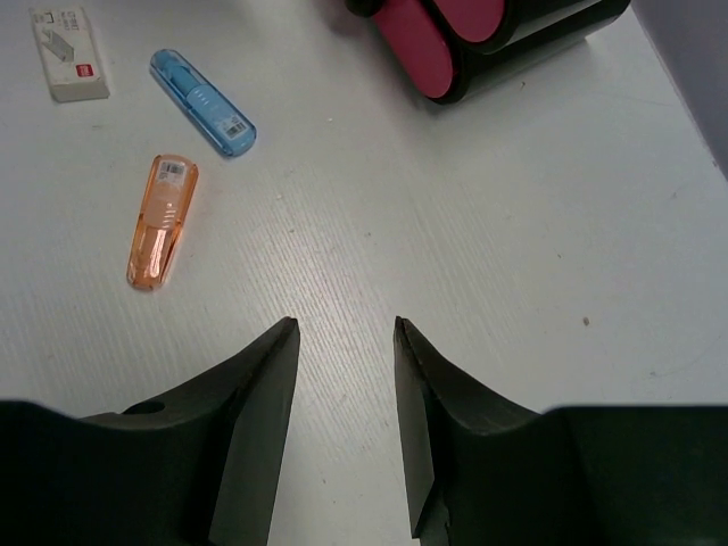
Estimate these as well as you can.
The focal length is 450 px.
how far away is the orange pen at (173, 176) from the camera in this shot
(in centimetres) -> 27.6
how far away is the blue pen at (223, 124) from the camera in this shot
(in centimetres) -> 29.0
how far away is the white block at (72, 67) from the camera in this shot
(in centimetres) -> 27.0
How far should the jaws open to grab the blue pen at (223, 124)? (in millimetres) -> 26
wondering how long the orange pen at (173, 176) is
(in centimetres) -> 8.6
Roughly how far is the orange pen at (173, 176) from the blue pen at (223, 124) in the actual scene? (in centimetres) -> 4.8
